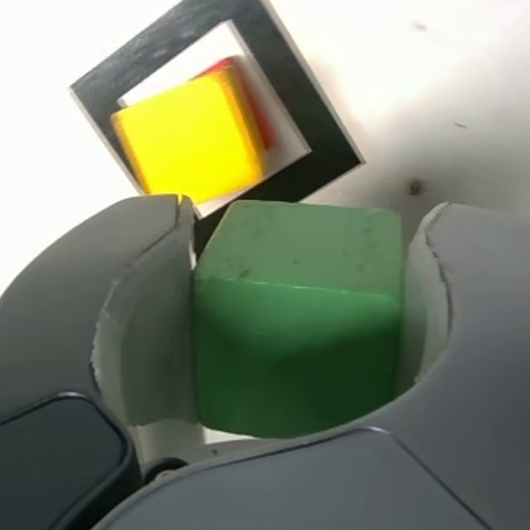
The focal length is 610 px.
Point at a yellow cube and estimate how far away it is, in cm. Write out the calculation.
Pixel: (191, 144)
Opposite edges: (170, 88), (214, 198)
Size in pixels = √((214 − 170)² + (198 − 88)²) = 118 px
True size ≈ 4.0 cm
Depth = focal length × true size ÷ size in pixels = 610 × 4.0 ÷ 118 = 20.7 cm
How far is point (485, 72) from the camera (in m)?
0.260
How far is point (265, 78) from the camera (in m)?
0.274
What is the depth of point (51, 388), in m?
0.075
